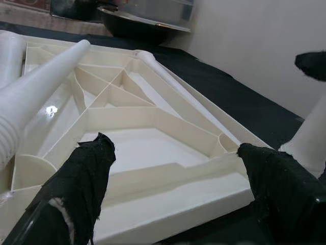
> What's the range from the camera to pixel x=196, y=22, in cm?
90.2 cm
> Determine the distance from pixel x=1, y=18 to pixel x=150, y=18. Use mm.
661 mm
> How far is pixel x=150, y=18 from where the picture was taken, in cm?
84.3 cm
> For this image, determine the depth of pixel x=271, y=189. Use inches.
3.1 in
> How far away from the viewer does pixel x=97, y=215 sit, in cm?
7.7 cm
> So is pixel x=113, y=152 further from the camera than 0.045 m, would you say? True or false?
True
